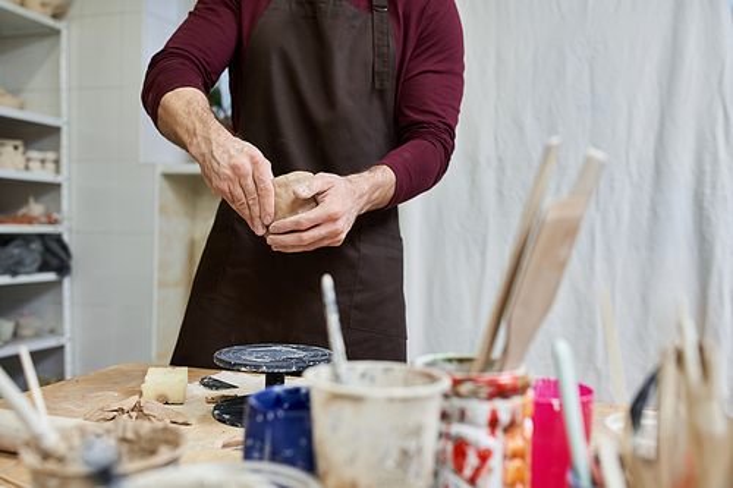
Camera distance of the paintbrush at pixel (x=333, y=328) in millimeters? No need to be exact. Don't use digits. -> six hundred forty-eight millimetres
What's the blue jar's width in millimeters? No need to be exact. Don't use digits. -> seventy-three millimetres
